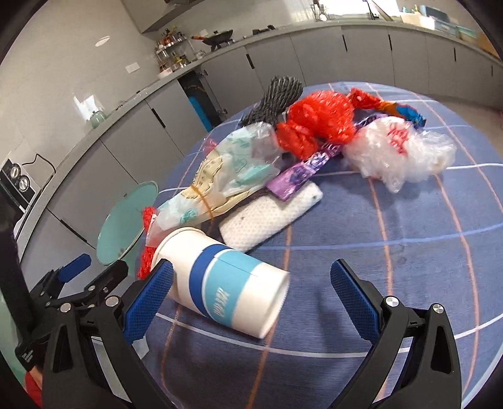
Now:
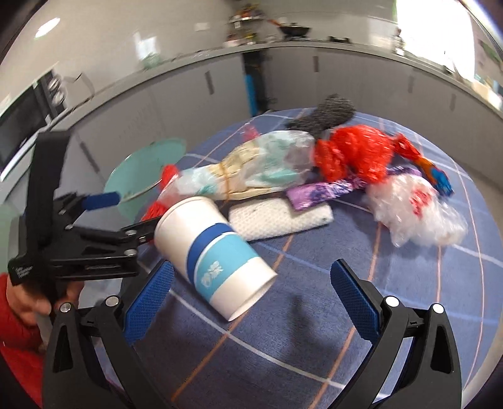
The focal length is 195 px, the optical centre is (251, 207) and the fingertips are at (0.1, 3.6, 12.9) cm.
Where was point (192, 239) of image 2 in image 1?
[188, 272]
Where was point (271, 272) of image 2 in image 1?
[281, 273]
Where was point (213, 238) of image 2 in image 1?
[208, 263]
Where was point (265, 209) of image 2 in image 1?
[252, 212]
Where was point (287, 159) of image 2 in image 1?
[254, 156]
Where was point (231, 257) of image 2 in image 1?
[233, 276]
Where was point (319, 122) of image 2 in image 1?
[271, 108]
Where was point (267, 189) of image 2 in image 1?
[247, 192]
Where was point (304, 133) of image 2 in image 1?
[260, 123]
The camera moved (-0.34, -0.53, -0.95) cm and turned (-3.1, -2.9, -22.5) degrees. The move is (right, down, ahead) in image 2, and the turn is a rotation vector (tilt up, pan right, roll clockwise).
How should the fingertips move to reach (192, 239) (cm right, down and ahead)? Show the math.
Match in image 1: (188, 272)
Lens distortion: small
Corrected for the turn = (188, 272) rotated by (3.1, 2.9, 22.5) degrees = (182, 234)
Disparity in x = 182 - 192 = -10 px
Pixels from centre = 182 - 251 = -69 px
Depth = (focal length × move right - pixels from centre × move ahead) / disparity = (195 × (-0.34) - (-69) × (-0.95)) / (-10) = (-66.3 - 65.55) / (-10) = -131.85 / (-10) = 13.2 cm
Right of the camera ≈ -4.2 cm
Down from the camera ≈ 2.3 cm
From the fingertips = (right, down, depth) - fingertips = (-4.2, 2.3, 13.2) - (0.1, 3.6, 12.9) = (-4.3, -1.3, 0.3) cm
Between the fingers? maybe
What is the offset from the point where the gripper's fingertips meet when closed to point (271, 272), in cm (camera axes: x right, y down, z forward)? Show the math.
Match in image 1: (281, 273)
Lens distortion: small
Corrected for the turn = (281, 273) rotated by (3.1, 2.9, 22.5) degrees = (265, 270)
Disparity in x = 265 - 271 = -6 px, too small to triangulate
Estimated depth ≈ 13.2 cm
Right of the camera ≈ 1.4 cm
Down from the camera ≈ 4.6 cm
From the fingertips = (right, down, depth) - fingertips = (1.4, 4.6, 13.2) - (0.1, 3.6, 12.9) = (1.3, 1.0, 0.3) cm
Between the fingers? yes
